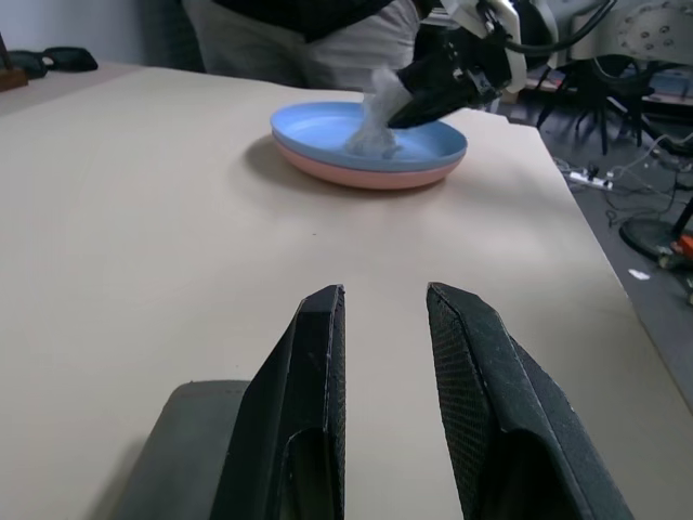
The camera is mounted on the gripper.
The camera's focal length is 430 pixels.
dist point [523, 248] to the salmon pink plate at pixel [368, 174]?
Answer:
13.3cm
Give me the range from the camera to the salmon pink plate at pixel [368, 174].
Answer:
35.0cm
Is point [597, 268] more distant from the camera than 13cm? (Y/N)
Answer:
Y
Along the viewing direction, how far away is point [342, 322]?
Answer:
8.6cm
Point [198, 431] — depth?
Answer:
13.9cm
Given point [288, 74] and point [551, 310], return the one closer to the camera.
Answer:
point [551, 310]
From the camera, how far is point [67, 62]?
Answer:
63.0cm
